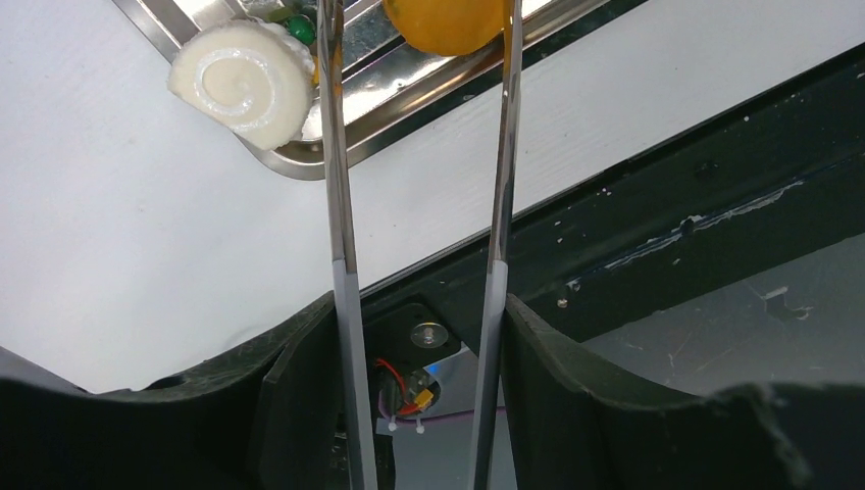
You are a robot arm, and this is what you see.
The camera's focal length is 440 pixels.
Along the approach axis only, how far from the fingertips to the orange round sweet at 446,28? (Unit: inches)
Close to 4.6 inches.

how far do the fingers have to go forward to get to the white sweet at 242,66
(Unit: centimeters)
Still 10.5 centimeters.

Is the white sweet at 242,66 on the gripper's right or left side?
I'm going with left.

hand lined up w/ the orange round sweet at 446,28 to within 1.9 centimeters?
No.

